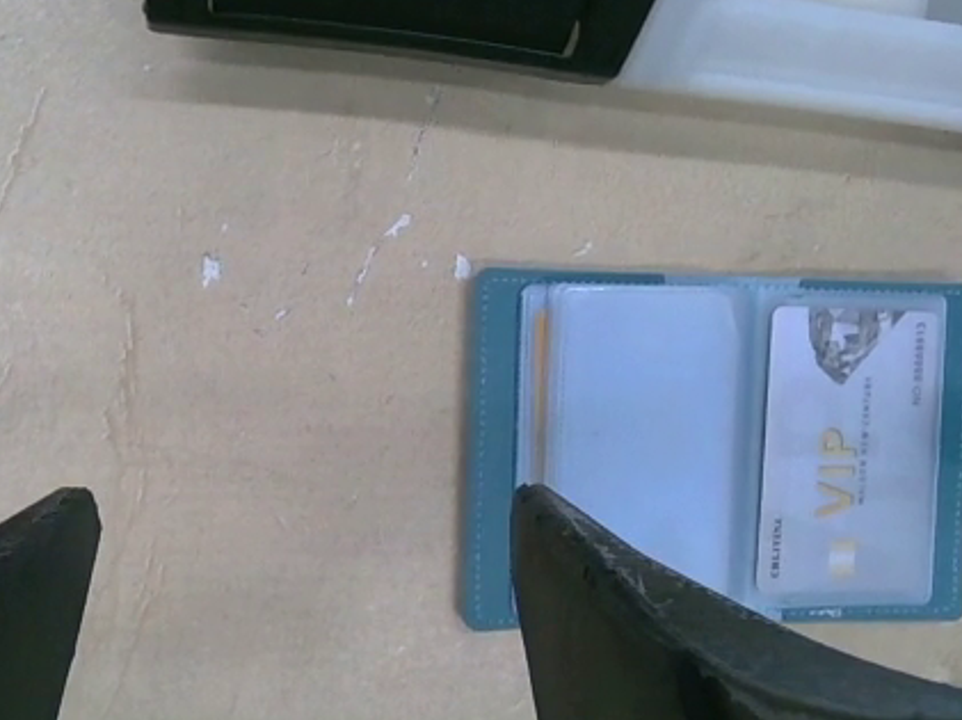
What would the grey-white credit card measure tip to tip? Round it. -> I'd guess 9 centimetres.
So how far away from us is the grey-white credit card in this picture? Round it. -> It's 26 centimetres away.
